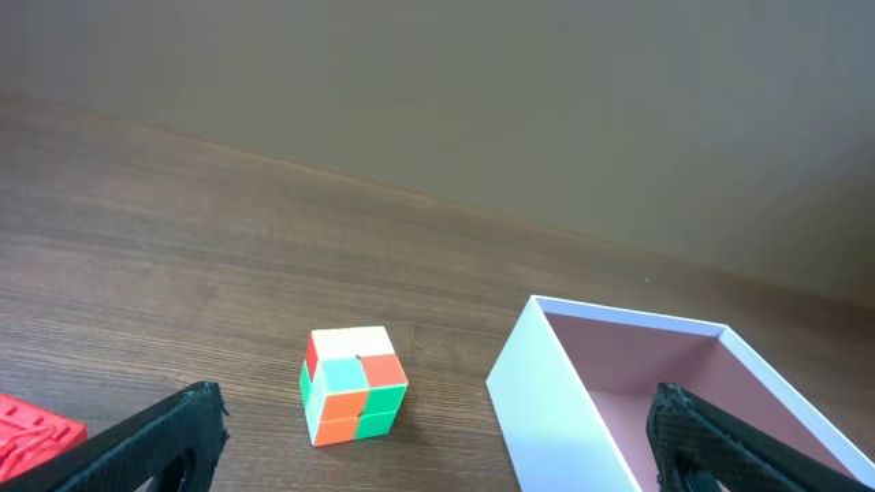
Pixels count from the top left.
left or right: which way does the red block toy go to reach the colour cube at pixel (353, 380)? Answer: Right
Looking at this image, if the gripper moves 7 centimetres forward, will the fingertips travel beyond the colour cube at pixel (353, 380)? Answer: No
Relative to where the colour cube at pixel (353, 380) is, is the red block toy closer to the lens or farther from it? Answer: Closer
